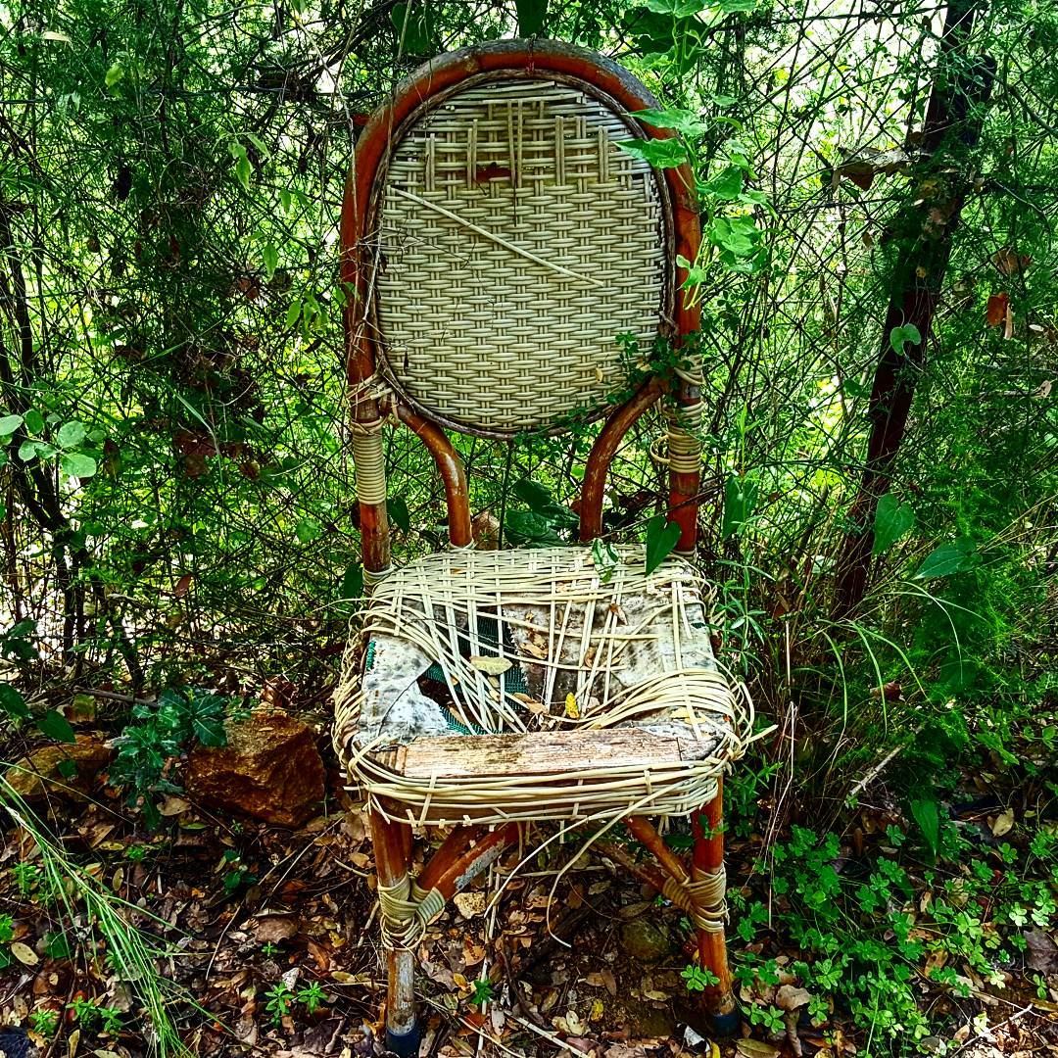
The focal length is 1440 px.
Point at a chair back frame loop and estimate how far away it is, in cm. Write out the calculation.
Position in the image: (582, 290)
Edge pixels: (467, 544), (523, 40)
Span in pixels = sqrt((523 - 467)^2 + (544 - 40)^2) = 507 px
Actual span: about 53.3 cm
Depth = focal length * actual span / span in pixels = 1440 * 53.3 / 507 = 151.4 cm
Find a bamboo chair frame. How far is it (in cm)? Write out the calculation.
Position in the image: (459, 521)
Edge pixels: (414, 1047), (481, 48)
Span in pixels = sqrt((481 - 414)^2 + (1047 - 48)^2) = 1001 px
Actual span: about 106.7 cm
Depth = focal length * actual span / span in pixels = 1440 * 106.7 / 1001 = 153.5 cm
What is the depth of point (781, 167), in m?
1.628
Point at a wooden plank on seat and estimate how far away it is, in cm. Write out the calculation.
Position in the image: (533, 753)
Edge pixels: (387, 762), (679, 747)
Span in pixels = sqrt((679 - 387)^2 + (762 - 747)^2) = 292 px
Actual span: about 27.2 cm
Depth = focal length * actual span / span in pixels = 1440 * 27.2 / 292 = 134.1 cm
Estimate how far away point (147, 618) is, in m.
1.873
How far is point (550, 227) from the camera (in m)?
1.536
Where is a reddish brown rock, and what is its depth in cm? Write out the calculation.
Position in the image: (262, 770)
Edge pixels: (186, 774), (322, 767)
Span in pixels = sqrt((322 - 186)^2 + (774 - 767)^2) = 136 px
Actual span: about 17.0 cm
Depth = focal length * actual span / span in pixels = 1440 * 17.0 / 136 = 180.0 cm
